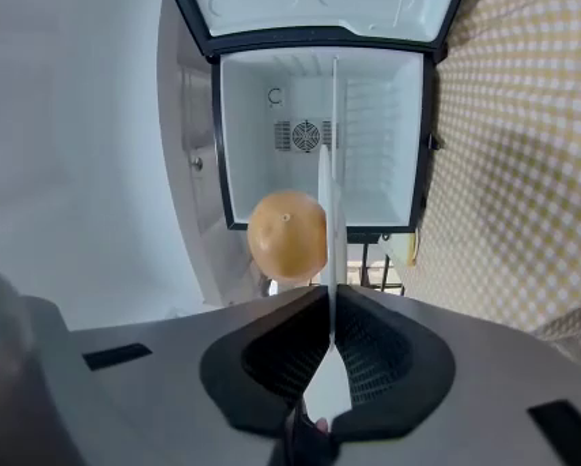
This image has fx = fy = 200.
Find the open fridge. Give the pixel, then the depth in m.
(310,153), 0.599 metres
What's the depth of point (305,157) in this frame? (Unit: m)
0.609
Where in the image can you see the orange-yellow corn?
can't see any orange-yellow corn
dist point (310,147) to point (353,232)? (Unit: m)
0.298
